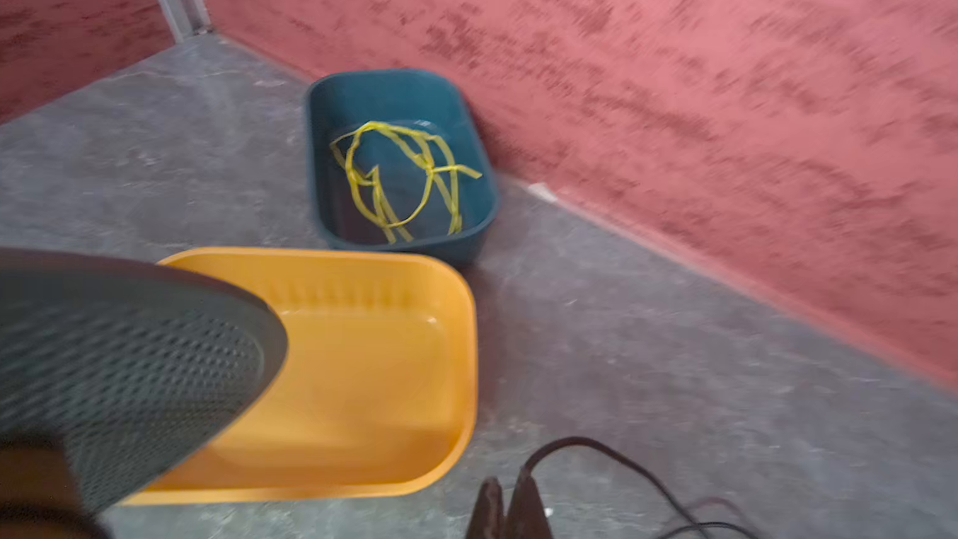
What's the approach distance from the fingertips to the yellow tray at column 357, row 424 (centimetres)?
17.6 centimetres

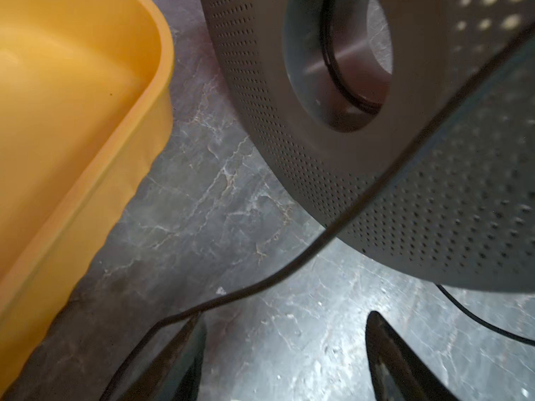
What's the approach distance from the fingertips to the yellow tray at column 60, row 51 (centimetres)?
12.7 centimetres

